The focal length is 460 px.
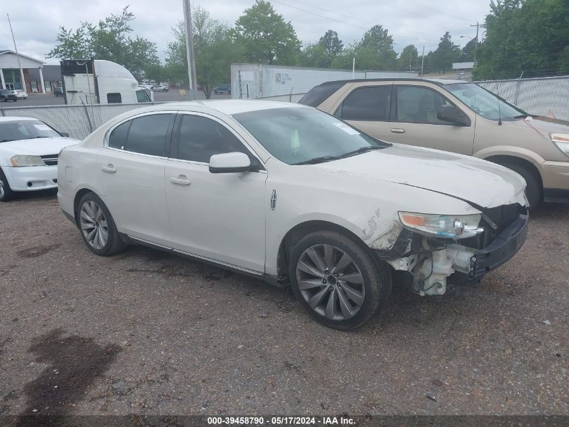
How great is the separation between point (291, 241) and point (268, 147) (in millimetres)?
810

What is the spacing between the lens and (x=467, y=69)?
7488 centimetres

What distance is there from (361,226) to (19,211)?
670cm

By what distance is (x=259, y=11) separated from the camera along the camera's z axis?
218ft

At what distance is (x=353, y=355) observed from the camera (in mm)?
3166

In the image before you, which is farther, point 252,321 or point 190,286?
point 190,286

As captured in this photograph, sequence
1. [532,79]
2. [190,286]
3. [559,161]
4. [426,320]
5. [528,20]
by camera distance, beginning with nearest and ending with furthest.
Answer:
[426,320] < [190,286] < [559,161] < [532,79] < [528,20]

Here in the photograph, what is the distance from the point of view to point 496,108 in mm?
6441

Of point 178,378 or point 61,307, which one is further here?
point 61,307

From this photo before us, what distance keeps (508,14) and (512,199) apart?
4065cm

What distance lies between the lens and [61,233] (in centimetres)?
625

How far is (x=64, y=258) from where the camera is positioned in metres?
5.25

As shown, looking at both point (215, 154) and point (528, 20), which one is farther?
point (528, 20)

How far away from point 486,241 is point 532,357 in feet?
2.65

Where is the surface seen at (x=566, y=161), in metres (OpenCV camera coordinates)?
(3.36, -0.62, 5.48)

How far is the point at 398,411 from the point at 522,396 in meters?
0.75

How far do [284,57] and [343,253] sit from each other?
70169mm

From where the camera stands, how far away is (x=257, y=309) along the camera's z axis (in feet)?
12.7

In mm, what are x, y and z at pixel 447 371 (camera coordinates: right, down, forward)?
(1050, 1015, 2963)

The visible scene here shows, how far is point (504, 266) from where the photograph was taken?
14.8 ft

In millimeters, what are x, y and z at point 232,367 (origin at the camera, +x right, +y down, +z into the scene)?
(-349, 1032, 3092)

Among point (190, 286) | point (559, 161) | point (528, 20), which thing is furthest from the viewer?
point (528, 20)

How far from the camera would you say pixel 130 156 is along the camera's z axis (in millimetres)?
4629
